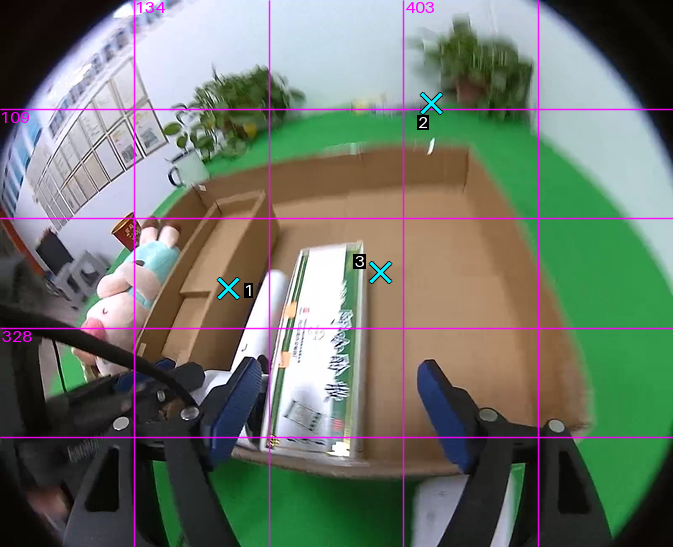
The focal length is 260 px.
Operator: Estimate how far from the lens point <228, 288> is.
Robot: 21.6 cm
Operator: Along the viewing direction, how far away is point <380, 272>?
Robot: 25.3 cm
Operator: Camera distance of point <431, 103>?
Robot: 69.5 cm
